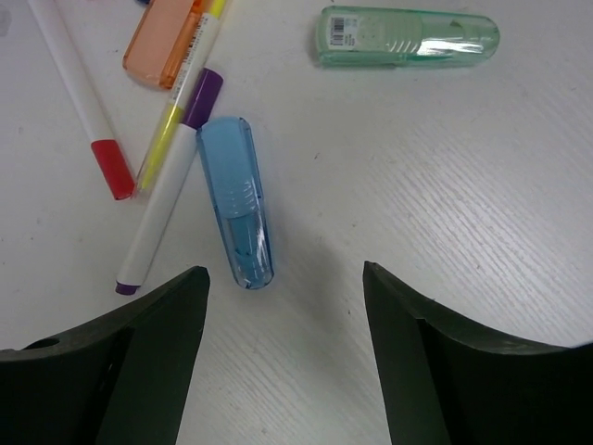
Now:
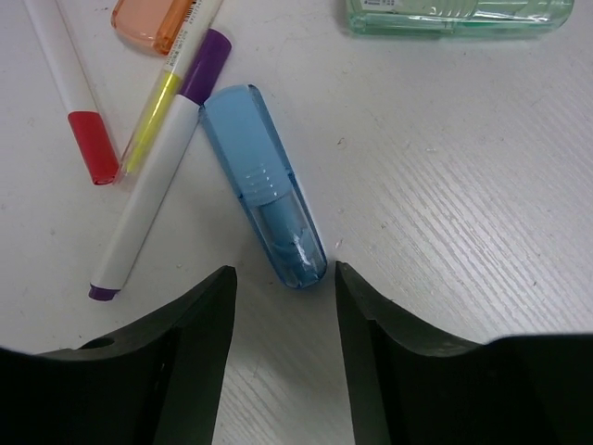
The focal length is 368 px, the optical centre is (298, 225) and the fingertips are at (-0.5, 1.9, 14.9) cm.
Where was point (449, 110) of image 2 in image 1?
[405, 127]
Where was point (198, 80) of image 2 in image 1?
[197, 110]
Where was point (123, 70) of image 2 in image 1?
[134, 103]
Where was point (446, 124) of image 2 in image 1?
[402, 139]
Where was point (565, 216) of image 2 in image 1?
[502, 211]
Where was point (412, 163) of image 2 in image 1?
[376, 172]
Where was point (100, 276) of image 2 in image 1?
[124, 275]
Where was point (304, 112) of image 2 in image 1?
[285, 133]
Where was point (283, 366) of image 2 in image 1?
[277, 342]
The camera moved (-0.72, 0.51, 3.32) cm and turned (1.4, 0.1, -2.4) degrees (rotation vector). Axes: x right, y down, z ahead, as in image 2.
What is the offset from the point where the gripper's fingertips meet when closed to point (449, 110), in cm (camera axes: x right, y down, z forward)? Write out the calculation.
Match in image 1: (405, 127)
Lens distortion: small
With the camera's turn undone = (405, 127) rotated by (-1.4, -0.1, 2.4) degrees = (407, 141)
Disparity in x = 407 − 449 = -42 px
Pixels from centre = 407 − 298 = 109 px
Depth = (focal length × move right − pixels from centre × move ahead) / disparity = (368 × (-0.72) − 109 × 3.32) / (-42) = (-264.96 − 361.88) / (-42) = -626.84 / (-42) = 14.9 cm
Right of the camera = (x − centre x) × depth / focal length = (449 − 298) × 14.9 / 368 = 6.1 cm
Down from the camera = (y − centre y) × depth / focal length = (110 − 225) × 14.9 / 368 = -4.7 cm
From the fingertips = (right, down, depth) − fingertips = (6.1, -4.7, 14.9) − (-0.5, 1.9, 14.9) = (6.6, -6.6, 0.0) cm
Between the fingers? no
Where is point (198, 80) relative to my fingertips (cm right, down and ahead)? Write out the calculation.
Match in image 1: (197, 110)
Lens distortion: small
With the camera's turn undone = (197, 110) rotated by (-1.4, -0.1, 2.4) degrees = (202, 116)
Disparity in y = 116 − 80 = 36 px
Pixels from centre = 116 − 225 = -109 px
Depth = (focal length × move down − pixels from centre × move ahead) / disparity = (368 × 0.51 − (-109) × 3.32) / 36 = (187.68 − (-361.88)) / 36 = 549.56 / 36 = 15.3 cm
Right of the camera = (x − centre x) × depth / focal length = (198 − 298) × 15.3 / 368 = -4.2 cm
Down from the camera = (y − centre y) × depth / focal length = (80 − 225) × 15.3 / 368 = -6.0 cm
From the fingertips = (right, down, depth) − fingertips = (-4.2, -6.0, 15.3) − (-0.5, 1.9, 14.9) = (-3.7, -7.9, 0.4) cm
Between the fingers? no
